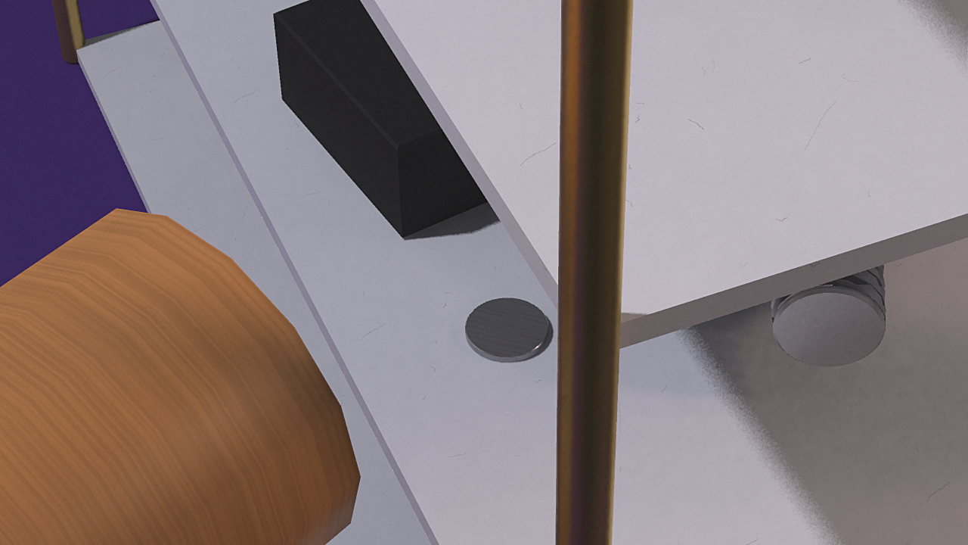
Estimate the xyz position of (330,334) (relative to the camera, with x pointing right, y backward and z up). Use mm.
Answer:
(-37, -522, -15)

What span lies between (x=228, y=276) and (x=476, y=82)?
0.221 feet

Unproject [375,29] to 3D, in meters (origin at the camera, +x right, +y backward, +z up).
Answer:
(-0.028, -0.558, 0.063)

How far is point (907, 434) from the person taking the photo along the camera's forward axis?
1.626 ft

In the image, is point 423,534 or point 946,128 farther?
point 423,534

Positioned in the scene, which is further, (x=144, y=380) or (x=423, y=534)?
(x=423, y=534)

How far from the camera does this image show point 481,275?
0.536 meters

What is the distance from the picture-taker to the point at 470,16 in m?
0.392

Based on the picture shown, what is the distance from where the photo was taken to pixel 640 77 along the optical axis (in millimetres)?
378

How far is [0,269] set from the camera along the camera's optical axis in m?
0.744

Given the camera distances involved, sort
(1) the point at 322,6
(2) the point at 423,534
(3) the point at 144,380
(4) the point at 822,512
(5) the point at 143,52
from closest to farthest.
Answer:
(3) the point at 144,380, (4) the point at 822,512, (1) the point at 322,6, (2) the point at 423,534, (5) the point at 143,52

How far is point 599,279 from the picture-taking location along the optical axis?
319 mm

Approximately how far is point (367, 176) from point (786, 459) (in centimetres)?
13.3

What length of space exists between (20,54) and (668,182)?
0.521 meters

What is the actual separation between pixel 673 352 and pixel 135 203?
307 millimetres

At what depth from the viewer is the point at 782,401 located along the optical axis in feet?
1.652

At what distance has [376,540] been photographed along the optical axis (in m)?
0.647
